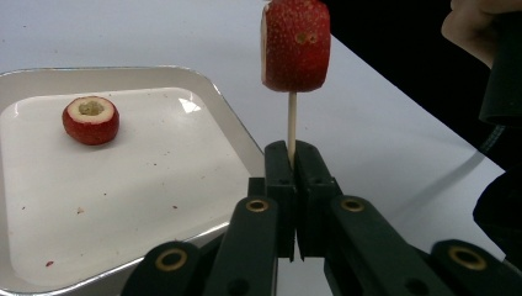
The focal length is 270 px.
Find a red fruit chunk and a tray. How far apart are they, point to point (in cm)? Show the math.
Red fruit chunk: pixel (89, 115), depth ≈ 16.6 cm
Tray: pixel (99, 201), depth ≈ 14.9 cm
Offset across the image ≈ 5.3 cm
Depth offset = 16.6 − 14.9 = 1.7 cm
Straight-line distance = √(offset across the image² + depth offset²) = √(5.3² + 1.7²) = 5.6 cm
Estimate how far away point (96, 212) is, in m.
0.144
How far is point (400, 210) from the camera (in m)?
0.231
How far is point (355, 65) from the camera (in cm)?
43.1
